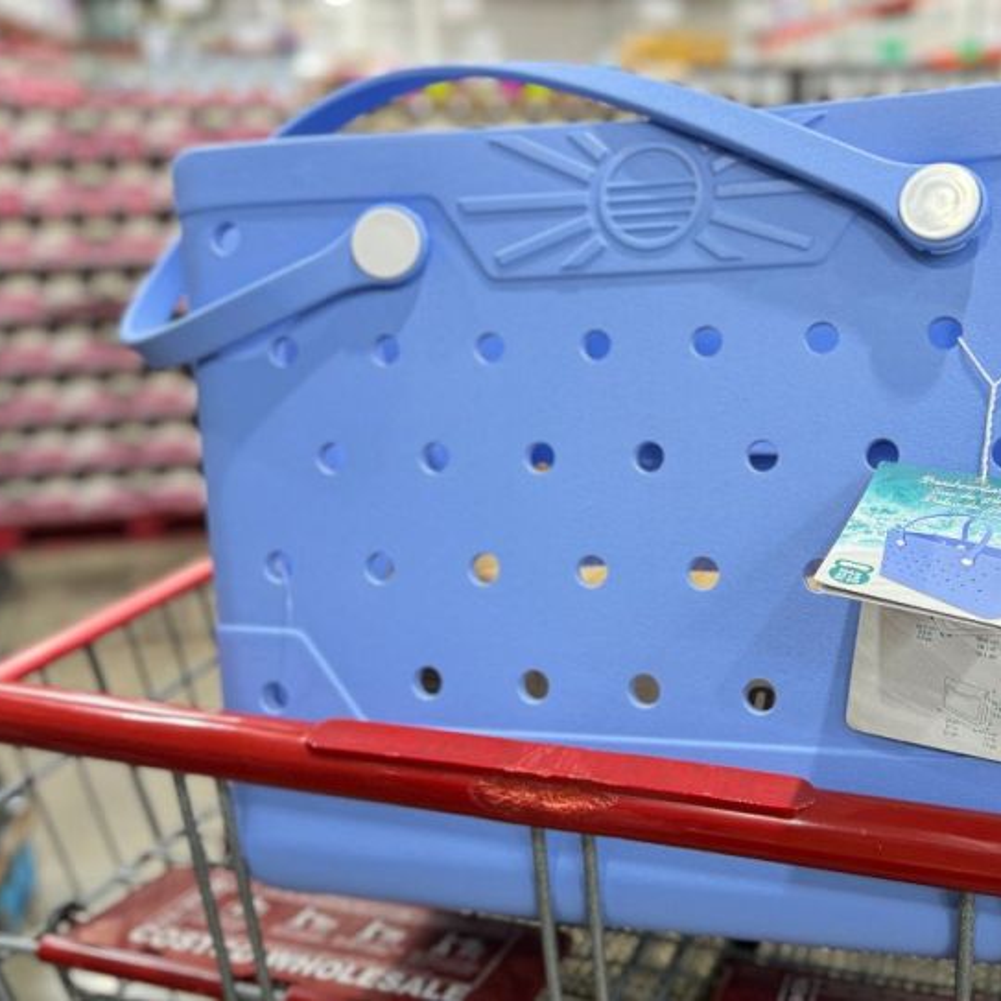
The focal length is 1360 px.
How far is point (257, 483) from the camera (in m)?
0.603
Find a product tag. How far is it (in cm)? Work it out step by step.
Location: (963, 611)
Edges: (948, 474), (981, 754)
Apparent span = √((981 − 948)² + (754 − 474)²) = 282 px
True span ≈ 10.1 cm
Distance = focal length × true span ÷ apparent span = 1360 × 10.1 ÷ 282 = 48.7 cm
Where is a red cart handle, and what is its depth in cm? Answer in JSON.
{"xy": [725, 819], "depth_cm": 49.3}
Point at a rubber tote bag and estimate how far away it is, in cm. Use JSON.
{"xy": [705, 452], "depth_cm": 53.8}
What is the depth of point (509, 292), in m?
0.557
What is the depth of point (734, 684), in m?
0.545
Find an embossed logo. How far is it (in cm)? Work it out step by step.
Location: (640, 211)
Edges: (456, 203), (847, 214)
Apparent span = √((847 − 456)² + (214 − 203)²) = 391 px
True span ≈ 15.2 cm
Distance = focal length × true span ÷ apparent span = 1360 × 15.2 ÷ 391 = 52.9 cm
